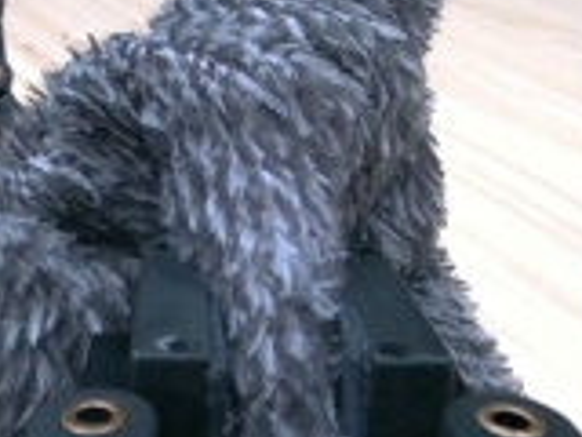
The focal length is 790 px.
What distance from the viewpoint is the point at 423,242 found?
0.358 feet

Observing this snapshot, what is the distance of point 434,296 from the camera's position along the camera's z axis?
0.109 meters

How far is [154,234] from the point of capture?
9.2 cm

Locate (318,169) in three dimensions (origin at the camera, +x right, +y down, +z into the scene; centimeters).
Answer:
(0.3, -0.5, 8.8)

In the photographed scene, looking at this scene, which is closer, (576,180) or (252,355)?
(252,355)

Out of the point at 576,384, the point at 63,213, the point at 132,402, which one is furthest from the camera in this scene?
the point at 576,384

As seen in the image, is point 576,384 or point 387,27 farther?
point 576,384

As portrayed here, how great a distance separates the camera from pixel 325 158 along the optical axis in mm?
89

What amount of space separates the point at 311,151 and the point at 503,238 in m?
0.251

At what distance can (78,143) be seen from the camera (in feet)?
0.304

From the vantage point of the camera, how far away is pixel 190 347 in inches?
2.88

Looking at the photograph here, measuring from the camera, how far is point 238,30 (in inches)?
3.60

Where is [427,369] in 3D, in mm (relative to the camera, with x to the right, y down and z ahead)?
(12, 14, 75)

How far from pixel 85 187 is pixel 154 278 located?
0.051 feet

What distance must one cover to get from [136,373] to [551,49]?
0.424 meters

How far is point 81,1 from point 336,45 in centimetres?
46.6

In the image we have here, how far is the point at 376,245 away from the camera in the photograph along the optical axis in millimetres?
101

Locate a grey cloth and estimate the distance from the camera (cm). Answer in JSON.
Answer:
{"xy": [227, 216], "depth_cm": 8.4}
